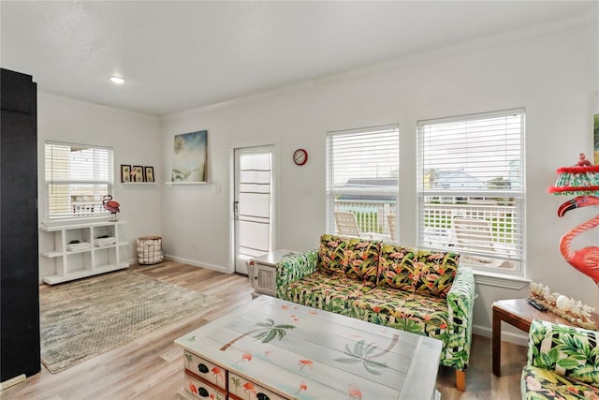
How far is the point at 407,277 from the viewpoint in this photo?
257 centimetres

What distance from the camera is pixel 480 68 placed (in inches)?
104

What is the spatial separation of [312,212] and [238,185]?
150 cm

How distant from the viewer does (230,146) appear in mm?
4477

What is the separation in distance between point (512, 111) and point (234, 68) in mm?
2781

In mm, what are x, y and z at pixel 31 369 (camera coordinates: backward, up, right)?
(-2068, -1215, -1924)

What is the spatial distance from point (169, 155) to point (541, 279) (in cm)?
554

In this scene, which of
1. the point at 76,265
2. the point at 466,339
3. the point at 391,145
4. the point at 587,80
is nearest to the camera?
the point at 466,339

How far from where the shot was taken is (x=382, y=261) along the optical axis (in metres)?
2.75

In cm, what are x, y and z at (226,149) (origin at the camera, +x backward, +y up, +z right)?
(-454, 80, -114)

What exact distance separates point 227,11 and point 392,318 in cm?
260

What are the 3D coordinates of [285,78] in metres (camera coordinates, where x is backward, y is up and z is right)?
(-3.52, 1.48, -0.17)

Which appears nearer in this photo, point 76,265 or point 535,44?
point 535,44

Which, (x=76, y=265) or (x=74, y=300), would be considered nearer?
(x=74, y=300)

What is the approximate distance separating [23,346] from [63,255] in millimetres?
2496

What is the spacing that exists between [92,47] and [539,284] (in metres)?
4.35

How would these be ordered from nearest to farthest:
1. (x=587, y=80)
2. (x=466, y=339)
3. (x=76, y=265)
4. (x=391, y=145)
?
(x=466, y=339)
(x=587, y=80)
(x=391, y=145)
(x=76, y=265)

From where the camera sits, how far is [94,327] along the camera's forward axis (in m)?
2.80

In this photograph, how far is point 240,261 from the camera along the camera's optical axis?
4.57m

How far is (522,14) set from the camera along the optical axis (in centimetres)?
223

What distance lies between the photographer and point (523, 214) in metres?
2.51

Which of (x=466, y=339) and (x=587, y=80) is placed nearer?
(x=466, y=339)

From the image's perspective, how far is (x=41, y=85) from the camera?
373 cm
